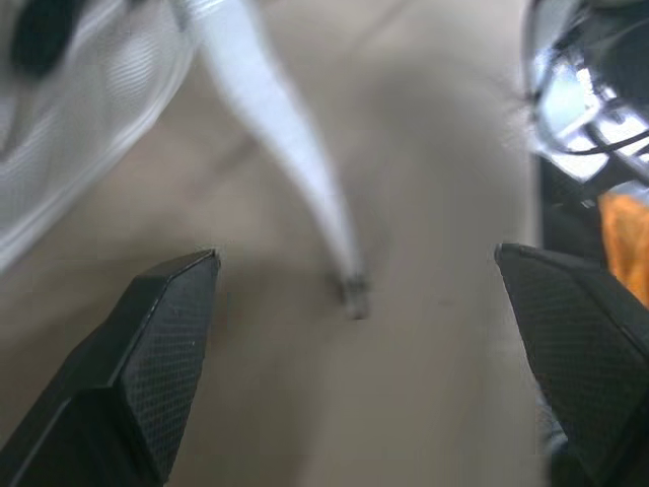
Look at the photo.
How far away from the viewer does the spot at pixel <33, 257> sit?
3.7 inches
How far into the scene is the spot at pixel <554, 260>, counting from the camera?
3.2 inches
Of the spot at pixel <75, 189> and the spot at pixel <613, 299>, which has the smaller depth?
The spot at pixel <613, 299>
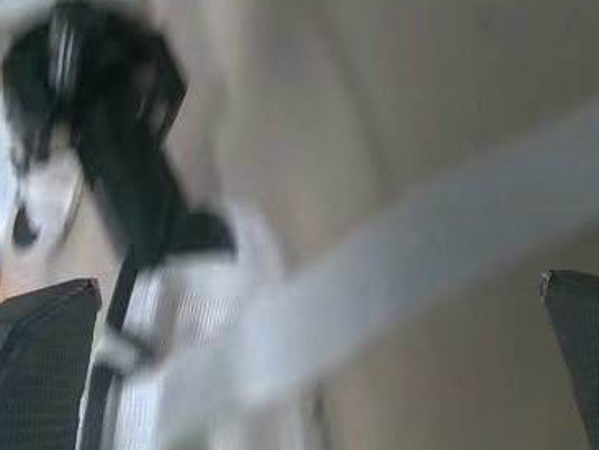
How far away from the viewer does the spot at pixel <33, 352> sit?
2.8 inches
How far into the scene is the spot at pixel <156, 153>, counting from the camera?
9.4 inches
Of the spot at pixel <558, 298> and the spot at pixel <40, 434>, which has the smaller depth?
The spot at pixel <40, 434>
